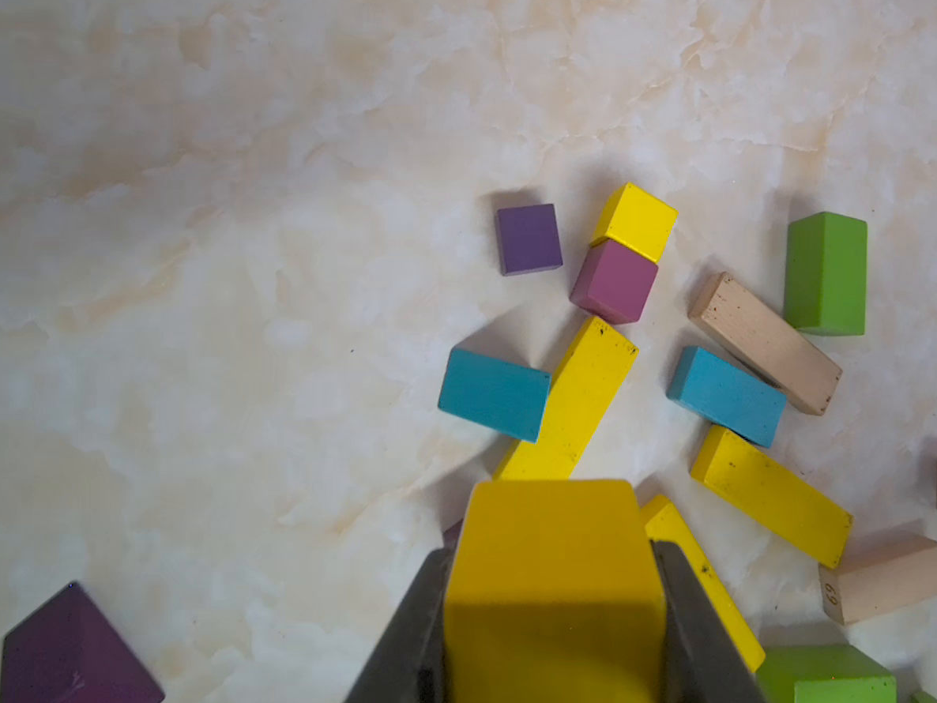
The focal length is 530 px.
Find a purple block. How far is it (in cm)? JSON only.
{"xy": [78, 689], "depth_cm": 18.6}
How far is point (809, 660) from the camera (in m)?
0.27
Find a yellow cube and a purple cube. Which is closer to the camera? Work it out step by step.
Yellow cube: pixel (552, 594), depth ≈ 7.2 cm
Purple cube: pixel (615, 278), depth ≈ 25.7 cm
Compare the depths: 7.2 < 25.7
Closer: yellow cube
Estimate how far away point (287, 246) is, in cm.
24.9
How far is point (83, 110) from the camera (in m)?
0.23
